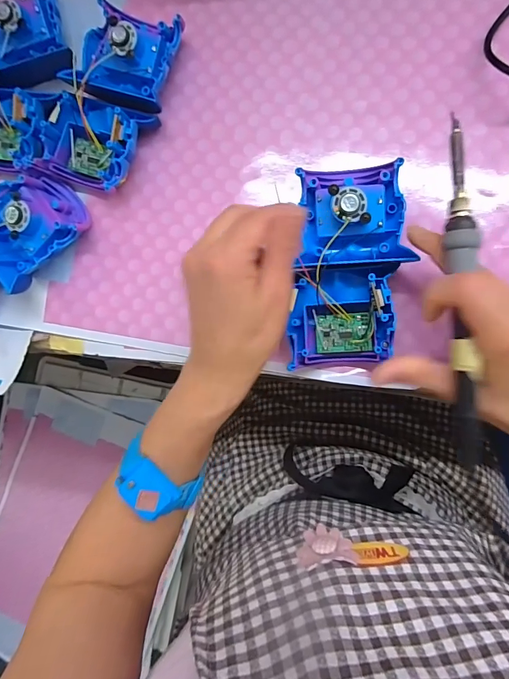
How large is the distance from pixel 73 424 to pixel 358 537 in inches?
31.06

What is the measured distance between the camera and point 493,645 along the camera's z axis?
19.5 cm

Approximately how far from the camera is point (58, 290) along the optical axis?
38.2 cm

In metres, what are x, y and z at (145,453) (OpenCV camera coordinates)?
(-0.071, 0.074, 0.275)

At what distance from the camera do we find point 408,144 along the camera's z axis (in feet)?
1.02

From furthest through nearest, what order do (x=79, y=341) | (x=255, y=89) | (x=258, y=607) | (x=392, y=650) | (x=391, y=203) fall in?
(x=79, y=341) → (x=255, y=89) → (x=391, y=203) → (x=258, y=607) → (x=392, y=650)

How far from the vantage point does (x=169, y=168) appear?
0.36 m

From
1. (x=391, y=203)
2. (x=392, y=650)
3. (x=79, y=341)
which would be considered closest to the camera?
(x=392, y=650)

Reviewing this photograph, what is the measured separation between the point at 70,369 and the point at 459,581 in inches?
33.55

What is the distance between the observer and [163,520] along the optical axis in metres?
0.31

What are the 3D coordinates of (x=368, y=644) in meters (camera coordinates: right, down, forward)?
(0.056, 0.145, 0.198)

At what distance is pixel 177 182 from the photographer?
357mm

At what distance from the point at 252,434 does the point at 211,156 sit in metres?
0.34

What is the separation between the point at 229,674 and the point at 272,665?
0.02 meters

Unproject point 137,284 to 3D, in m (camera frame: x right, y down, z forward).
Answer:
(-0.105, -0.051, 0.364)

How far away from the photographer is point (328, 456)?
434 millimetres

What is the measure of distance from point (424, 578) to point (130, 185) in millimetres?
376

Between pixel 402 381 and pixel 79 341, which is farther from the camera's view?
pixel 79 341

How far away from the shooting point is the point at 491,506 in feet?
1.45

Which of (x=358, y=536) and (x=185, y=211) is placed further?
(x=185, y=211)

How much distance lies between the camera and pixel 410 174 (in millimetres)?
314

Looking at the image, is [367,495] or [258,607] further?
[367,495]

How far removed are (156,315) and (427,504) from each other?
1.077 ft
